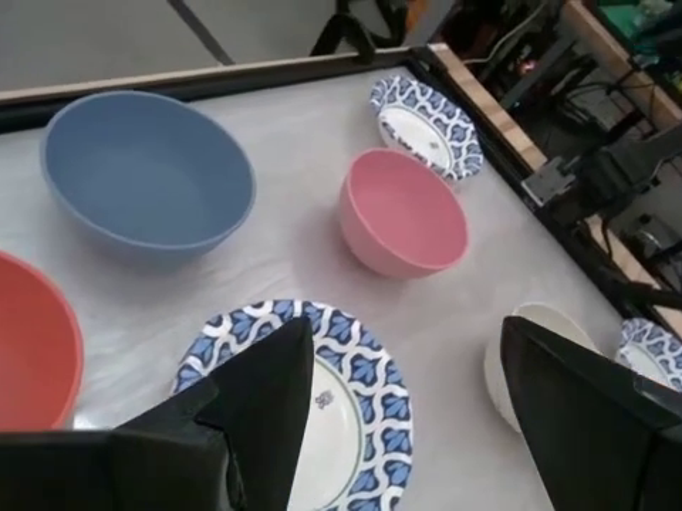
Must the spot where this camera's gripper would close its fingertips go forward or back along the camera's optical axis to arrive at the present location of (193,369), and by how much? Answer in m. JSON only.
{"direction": "forward", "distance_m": 0.208}

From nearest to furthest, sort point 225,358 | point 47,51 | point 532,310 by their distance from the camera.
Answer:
point 225,358 < point 532,310 < point 47,51

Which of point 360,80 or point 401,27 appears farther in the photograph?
point 401,27

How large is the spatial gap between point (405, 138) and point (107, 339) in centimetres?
51.0

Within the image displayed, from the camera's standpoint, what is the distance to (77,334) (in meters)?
0.276

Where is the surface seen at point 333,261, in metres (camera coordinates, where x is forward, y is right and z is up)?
(0.511, -0.008, -0.007)

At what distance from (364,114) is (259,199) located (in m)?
0.272

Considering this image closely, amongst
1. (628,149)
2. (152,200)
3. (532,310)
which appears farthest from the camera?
(628,149)

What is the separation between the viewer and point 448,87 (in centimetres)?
85.5

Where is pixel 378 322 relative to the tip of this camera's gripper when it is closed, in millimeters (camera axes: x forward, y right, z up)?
(384, 25, -52)

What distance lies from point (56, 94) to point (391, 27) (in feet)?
9.931

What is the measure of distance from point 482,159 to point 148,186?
56.6 cm

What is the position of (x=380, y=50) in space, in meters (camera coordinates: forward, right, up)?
(0.794, 0.068, 0.355)

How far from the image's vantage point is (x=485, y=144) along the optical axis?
31.42 inches

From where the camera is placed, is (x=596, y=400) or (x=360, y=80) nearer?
(x=596, y=400)

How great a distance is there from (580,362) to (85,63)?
209.8cm

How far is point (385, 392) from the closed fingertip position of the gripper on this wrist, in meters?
0.297

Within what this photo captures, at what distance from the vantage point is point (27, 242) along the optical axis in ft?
1.233

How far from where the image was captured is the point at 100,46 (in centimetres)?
184.9

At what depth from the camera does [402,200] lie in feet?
1.807

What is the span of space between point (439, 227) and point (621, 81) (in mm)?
1877

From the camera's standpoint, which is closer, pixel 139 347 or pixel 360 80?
pixel 139 347

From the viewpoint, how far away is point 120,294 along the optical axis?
1.268 ft

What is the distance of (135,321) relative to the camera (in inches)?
15.01

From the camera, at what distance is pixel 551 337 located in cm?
9.1

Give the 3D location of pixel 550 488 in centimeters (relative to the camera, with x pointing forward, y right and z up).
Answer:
(8.3, 3.9, -4.4)

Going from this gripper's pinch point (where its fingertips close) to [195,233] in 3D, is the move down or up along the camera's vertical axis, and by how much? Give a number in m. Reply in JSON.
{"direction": "up", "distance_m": 0.040}
